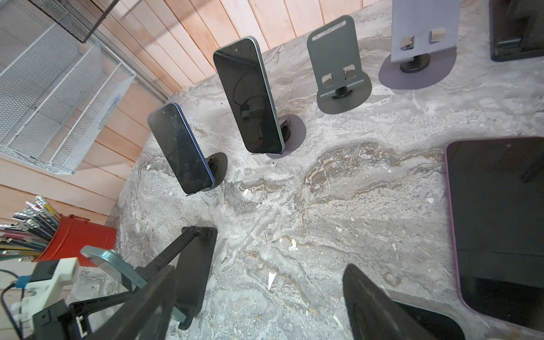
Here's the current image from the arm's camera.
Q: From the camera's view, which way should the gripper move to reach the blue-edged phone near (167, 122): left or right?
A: Left.
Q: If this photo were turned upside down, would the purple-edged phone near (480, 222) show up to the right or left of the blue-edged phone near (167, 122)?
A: Left.
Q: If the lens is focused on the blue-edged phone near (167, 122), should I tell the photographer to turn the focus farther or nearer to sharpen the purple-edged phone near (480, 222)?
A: Nearer.
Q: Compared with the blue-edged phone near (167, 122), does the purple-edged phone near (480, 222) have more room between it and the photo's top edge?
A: Yes.
